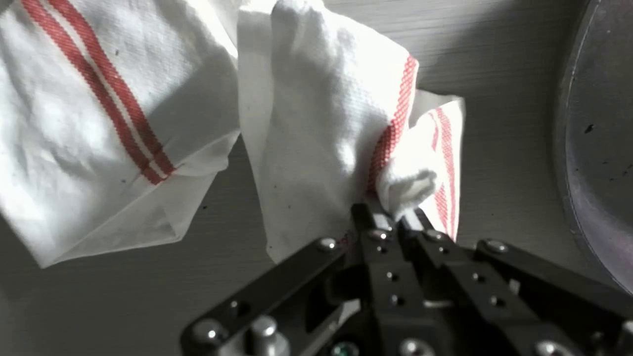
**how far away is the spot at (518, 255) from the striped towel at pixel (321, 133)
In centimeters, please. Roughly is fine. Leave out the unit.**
9

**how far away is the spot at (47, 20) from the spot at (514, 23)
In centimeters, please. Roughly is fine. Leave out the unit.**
29

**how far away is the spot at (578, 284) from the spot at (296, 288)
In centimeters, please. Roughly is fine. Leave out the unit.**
8

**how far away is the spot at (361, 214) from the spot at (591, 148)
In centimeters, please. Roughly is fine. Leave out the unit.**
19

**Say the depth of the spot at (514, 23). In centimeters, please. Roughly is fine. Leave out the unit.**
23

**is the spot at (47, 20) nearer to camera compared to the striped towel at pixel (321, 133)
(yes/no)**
No.

